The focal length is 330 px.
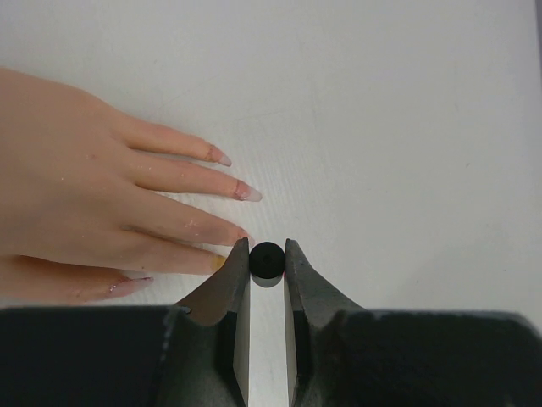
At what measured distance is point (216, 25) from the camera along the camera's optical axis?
0.630 ft

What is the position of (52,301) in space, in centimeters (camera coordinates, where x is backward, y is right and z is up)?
(-13.4, -9.0, -3.8)

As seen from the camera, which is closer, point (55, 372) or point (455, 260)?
point (55, 372)

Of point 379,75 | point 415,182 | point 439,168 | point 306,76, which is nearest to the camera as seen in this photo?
point 306,76

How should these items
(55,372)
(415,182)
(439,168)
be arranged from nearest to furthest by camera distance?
(55,372) < (415,182) < (439,168)

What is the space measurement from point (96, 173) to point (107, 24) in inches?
3.20

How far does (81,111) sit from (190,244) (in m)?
0.08

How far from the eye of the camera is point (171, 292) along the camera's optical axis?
180 millimetres

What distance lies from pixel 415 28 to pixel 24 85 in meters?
0.32

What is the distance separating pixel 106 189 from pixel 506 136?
482 millimetres

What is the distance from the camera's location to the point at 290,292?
0.294 feet

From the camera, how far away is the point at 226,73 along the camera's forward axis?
19.7 cm

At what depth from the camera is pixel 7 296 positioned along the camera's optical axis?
12.1cm

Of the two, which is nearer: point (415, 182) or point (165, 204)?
point (165, 204)

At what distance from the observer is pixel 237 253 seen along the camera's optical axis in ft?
0.41

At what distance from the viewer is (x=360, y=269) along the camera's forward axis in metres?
0.27

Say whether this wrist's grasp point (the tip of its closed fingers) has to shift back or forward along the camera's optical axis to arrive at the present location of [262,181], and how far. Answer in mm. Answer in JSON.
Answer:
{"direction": "forward", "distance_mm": 64}

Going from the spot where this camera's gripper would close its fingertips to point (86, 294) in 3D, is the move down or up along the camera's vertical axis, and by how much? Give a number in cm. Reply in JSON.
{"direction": "down", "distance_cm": 2.0}

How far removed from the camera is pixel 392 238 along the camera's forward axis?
0.962 ft

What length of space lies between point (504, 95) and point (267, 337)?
435mm

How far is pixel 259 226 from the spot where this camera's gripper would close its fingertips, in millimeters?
64

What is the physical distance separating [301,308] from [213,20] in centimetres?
18.0

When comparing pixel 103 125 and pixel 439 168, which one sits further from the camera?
pixel 439 168

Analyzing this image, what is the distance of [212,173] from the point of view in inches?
7.09

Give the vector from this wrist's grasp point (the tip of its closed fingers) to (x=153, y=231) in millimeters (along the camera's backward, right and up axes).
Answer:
(-3, -53, 7)

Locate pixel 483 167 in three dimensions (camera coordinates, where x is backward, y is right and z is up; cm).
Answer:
(-39.3, 25.1, 4.9)

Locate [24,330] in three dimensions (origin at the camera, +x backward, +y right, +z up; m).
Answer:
(-0.033, -0.025, -0.012)
